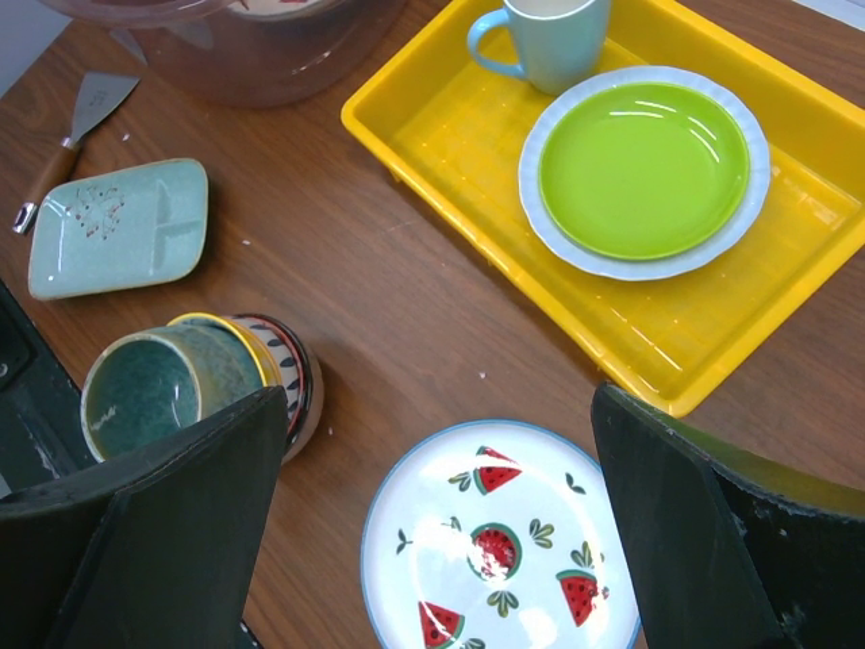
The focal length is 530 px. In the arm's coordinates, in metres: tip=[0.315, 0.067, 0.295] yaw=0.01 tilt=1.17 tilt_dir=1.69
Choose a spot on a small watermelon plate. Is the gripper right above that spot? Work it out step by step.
Small watermelon plate: pixel (491, 546)
Going straight down, the gripper lands at: (528, 453)
Error right in the picture ≈ -0.031 m
Error up in the picture ≈ -0.068 m
Picture right, in the arm's axes = (cos(yaw), sin(yaw)) = (cos(0.01), sin(0.01)) = (1.000, 0.010)
Picture up, in the arm's axes = (-sin(yaw), cos(yaw)) = (-0.010, 1.000)
Move = error right × picture right + error up × picture up = -0.031 × (1.000, 0.010) + (-0.068) × (-0.010, 1.000) = (-0.030, -0.068) m
Target = tip + move = (0.315, 0.067) + (-0.030, -0.068) = (0.285, -0.001) m
Length of the move = √((-0.030)² + (-0.068)²) = 0.074 m
Lined up (within 0.02 m)? 0.074 ≥ 0.02, so no
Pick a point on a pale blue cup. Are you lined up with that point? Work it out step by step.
Pale blue cup: pixel (557, 34)
Going straight down, the gripper lands at: (528, 453)
Error right in the picture ≈ 0.043 m
Error up in the picture ≈ 0.302 m
Picture right, in the arm's axes = (cos(yaw), sin(yaw)) = (cos(0.01), sin(0.01)) = (1.000, 0.010)
Picture up, in the arm's axes = (-sin(yaw), cos(yaw)) = (-0.010, 1.000)
Move = error right × picture right + error up × picture up = 0.043 × (1.000, 0.010) + 0.302 × (-0.010, 1.000) = (0.040, 0.302) m
Target = tip + move = (0.315, 0.067) + (0.040, 0.302) = (0.355, 0.369) m
Length of the move = √(0.040² + 0.302²) = 0.305 m
Lined up (within 0.02 m)? 0.305 ≥ 0.02, so no
